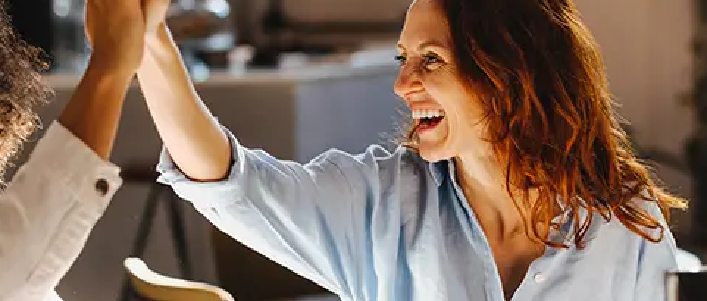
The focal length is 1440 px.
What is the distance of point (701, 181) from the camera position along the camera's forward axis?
273 inches

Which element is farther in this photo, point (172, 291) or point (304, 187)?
point (172, 291)

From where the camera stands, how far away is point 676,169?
709cm

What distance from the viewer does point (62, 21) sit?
6375 mm

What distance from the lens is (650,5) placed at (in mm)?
7233

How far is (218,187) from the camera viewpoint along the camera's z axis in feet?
5.57

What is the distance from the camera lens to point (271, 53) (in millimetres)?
5551

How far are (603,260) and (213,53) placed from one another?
11.9 feet

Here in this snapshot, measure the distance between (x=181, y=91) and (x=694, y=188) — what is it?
18.7 feet

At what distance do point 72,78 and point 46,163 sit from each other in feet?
10.5

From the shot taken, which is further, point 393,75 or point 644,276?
point 393,75

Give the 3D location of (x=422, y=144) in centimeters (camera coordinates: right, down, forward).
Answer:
(9, -1, 180)

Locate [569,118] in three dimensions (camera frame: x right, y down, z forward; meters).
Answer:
(0.28, -0.04, 1.83)

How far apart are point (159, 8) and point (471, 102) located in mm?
472

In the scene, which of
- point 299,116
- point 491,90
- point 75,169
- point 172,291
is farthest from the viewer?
point 299,116

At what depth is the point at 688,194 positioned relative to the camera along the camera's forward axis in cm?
707

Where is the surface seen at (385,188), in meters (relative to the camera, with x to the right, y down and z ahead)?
(0.04, 0.05, 1.87)

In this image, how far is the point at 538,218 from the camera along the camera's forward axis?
6.01 ft

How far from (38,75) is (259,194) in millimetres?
338

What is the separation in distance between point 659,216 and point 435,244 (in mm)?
296

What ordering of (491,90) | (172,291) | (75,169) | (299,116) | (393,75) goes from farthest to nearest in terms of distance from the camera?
(393,75) > (299,116) > (172,291) > (491,90) > (75,169)

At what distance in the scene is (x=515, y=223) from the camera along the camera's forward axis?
187cm

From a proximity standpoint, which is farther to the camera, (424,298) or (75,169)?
(424,298)
